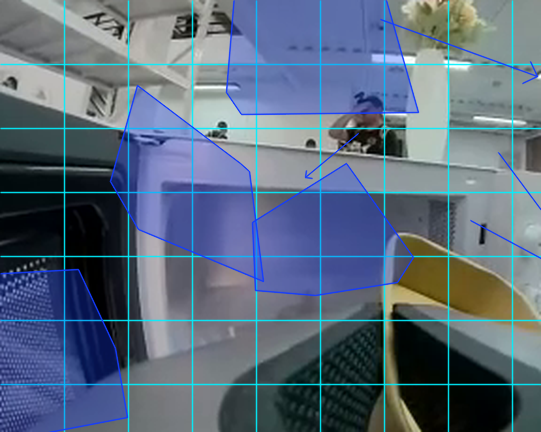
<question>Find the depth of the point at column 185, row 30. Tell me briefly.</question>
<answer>Maybe 435 centimeters.</answer>
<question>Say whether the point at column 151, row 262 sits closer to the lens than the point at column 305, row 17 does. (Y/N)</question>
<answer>Y</answer>
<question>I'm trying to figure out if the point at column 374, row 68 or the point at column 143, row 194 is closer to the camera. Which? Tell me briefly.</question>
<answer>Should be the point at column 143, row 194.</answer>
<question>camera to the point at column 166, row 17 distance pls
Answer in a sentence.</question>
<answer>It's 168 centimeters away.</answer>
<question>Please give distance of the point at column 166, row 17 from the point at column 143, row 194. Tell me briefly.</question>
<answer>Around 203 centimeters, point to point.</answer>
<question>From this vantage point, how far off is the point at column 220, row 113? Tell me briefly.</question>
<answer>Roughly 468 centimeters.</answer>
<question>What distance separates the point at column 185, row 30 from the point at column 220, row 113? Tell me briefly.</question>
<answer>Looks like 152 centimeters.</answer>
